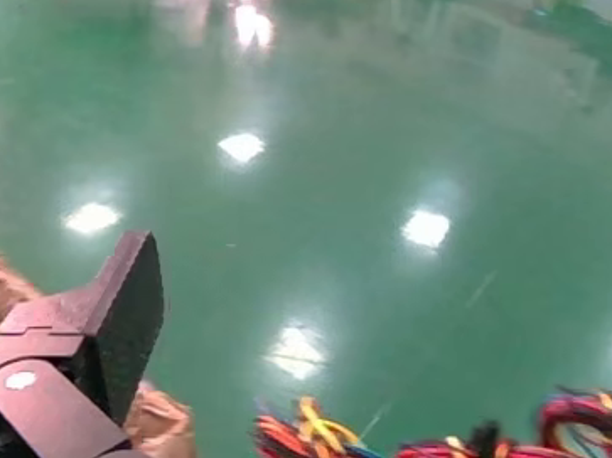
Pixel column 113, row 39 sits 3.1 m from the camera.
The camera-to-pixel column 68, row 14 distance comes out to 3.2 m.
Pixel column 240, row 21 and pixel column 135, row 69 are 0.8 m apart.
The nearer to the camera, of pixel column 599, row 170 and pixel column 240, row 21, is pixel column 599, row 170.
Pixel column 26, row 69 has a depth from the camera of 2.7 m.
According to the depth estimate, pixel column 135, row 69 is 2.9 m from the camera.
